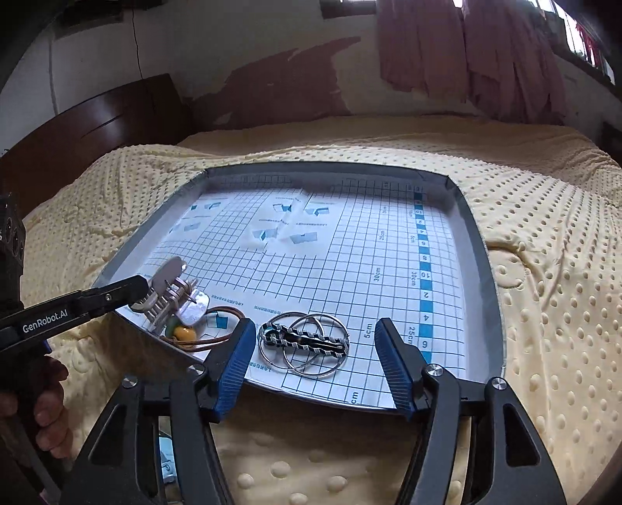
Q: How far are the spot at (338, 394) and the spot at (235, 388) from each other, in meters? Just the number.
A: 0.067
Q: How far are the spot at (176, 245) and the spot at (330, 180) from each other, in meters? Just the number.
A: 0.201
Q: How far are the spot at (358, 394) and the spot at (201, 305) from each other, in meters? Just the number.
A: 0.122
Q: Depth estimate for the spot at (235, 388), please. Report lengths in meters. Just the number.
A: 0.084
